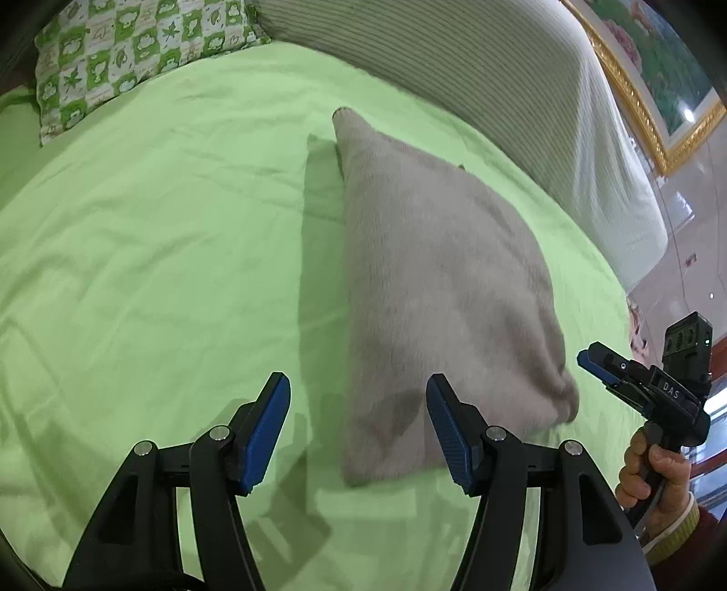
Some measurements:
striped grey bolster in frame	Yep
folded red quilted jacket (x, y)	Not in the image
